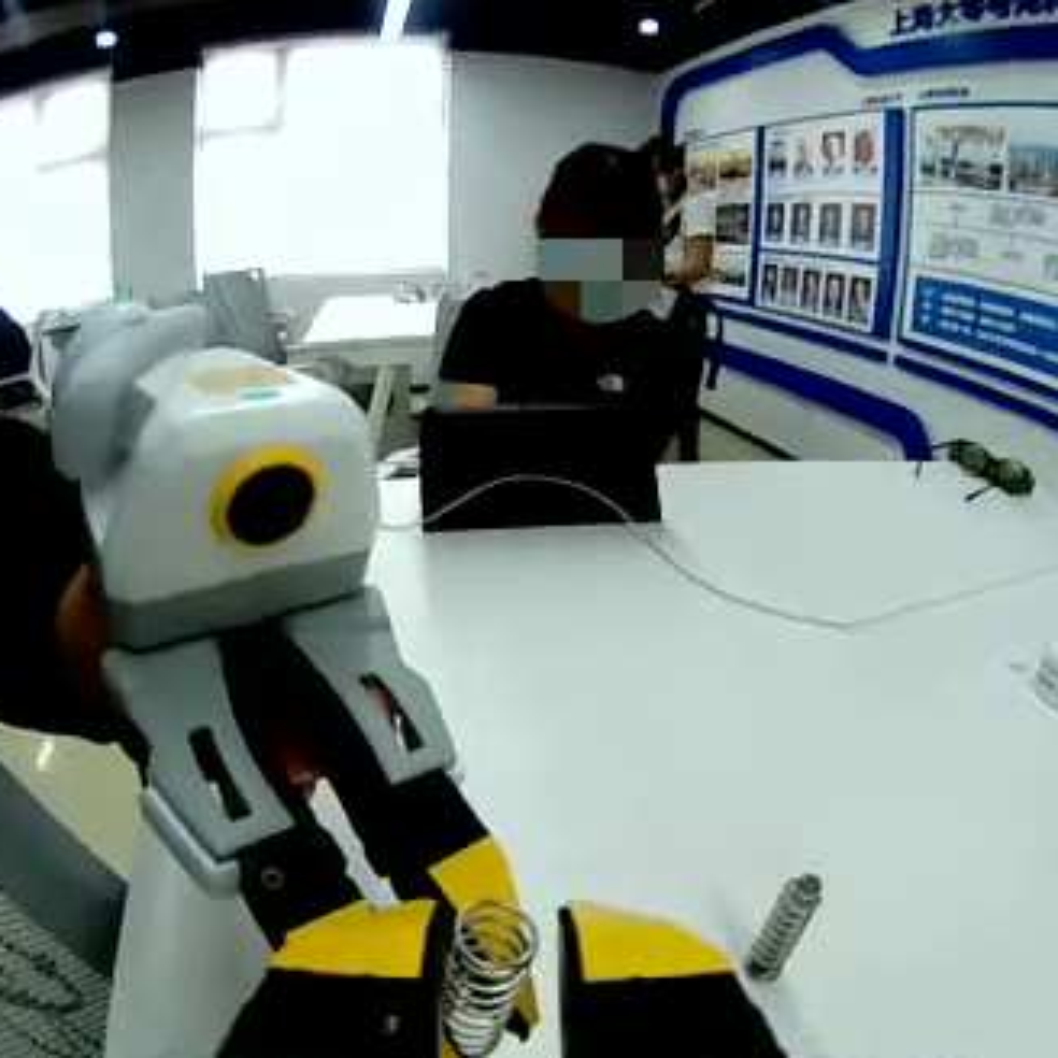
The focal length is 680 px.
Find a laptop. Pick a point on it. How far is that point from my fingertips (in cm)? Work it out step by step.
Where the fingertips would meet: pixel (524, 898), depth ≈ 12.5 cm
Laptop: pixel (575, 443), depth ≈ 58.8 cm
Forward = object depth − fingertip depth = 58.8 − 12.5 = 46.3 cm
Right of the fingertips ≈ 5.9 cm
Down from the fingertips ≈ -19.0 cm
Straight-line distance = √(forward² + right² + down²) = √(46.3² + 5.9² + (-19.0)²) = 50.4 cm
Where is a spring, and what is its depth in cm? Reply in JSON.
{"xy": [798, 901], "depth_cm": 20.2}
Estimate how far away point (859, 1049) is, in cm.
18.9
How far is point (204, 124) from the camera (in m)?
3.41
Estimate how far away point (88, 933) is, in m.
0.24
